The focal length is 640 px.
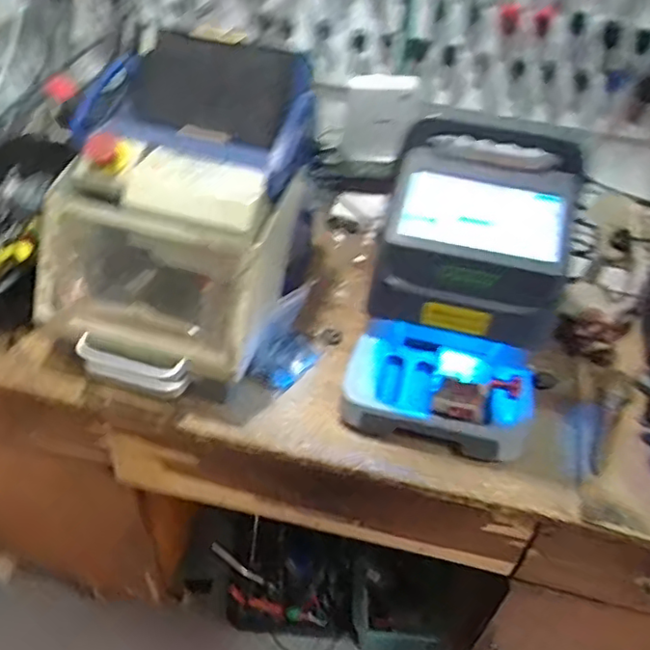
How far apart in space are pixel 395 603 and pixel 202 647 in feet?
1.263

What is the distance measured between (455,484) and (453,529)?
0.261ft

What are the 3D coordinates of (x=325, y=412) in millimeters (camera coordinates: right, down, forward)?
(1, 109, 791)

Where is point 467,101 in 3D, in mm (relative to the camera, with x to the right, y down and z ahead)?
(224, -351, 1001)

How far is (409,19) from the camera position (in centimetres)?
100.2

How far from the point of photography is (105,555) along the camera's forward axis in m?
1.082

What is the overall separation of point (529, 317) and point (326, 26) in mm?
646

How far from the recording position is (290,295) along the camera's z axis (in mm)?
807

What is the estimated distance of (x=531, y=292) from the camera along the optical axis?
61.6cm

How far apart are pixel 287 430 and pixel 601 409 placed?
38.9 centimetres

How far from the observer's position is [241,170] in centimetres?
69.4

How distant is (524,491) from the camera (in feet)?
2.335

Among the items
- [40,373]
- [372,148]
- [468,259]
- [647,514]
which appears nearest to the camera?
[468,259]

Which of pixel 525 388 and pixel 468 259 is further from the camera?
pixel 525 388

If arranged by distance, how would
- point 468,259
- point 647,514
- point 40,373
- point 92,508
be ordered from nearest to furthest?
point 468,259 → point 647,514 → point 40,373 → point 92,508

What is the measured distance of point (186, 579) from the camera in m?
1.272

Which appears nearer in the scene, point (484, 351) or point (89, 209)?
point (89, 209)

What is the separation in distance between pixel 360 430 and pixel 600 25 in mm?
562

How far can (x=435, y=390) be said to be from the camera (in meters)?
0.724

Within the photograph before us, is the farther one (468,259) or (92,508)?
(92,508)

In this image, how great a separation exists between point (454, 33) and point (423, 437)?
626mm

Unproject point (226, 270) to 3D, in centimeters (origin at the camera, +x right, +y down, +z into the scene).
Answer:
(-10.5, -5.8, 67.8)

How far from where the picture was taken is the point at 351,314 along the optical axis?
0.908 meters
